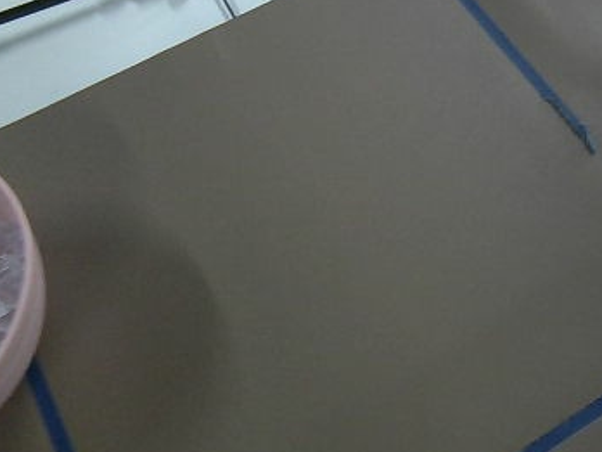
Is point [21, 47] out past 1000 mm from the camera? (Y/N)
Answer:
N.
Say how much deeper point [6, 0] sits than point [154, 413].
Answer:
With point [154, 413] set to zero depth, point [6, 0] sits at 190 mm.
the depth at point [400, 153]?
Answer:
From the viewpoint of this photo, point [400, 153] is 578 mm away.
